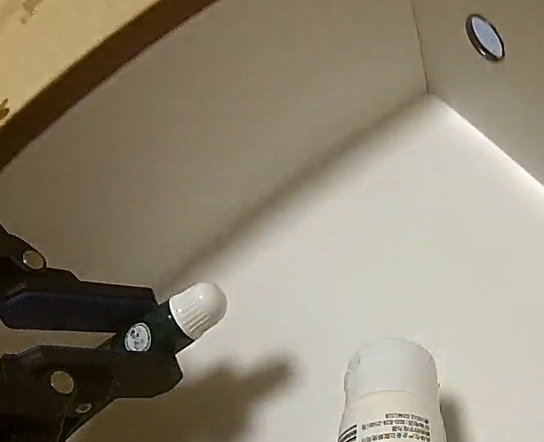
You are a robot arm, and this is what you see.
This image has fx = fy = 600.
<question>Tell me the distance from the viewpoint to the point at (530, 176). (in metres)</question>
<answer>It's 0.223m away.</answer>
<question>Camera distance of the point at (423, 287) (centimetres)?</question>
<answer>Somewhere near 21.4cm.</answer>
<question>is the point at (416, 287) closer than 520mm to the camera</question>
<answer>yes</answer>
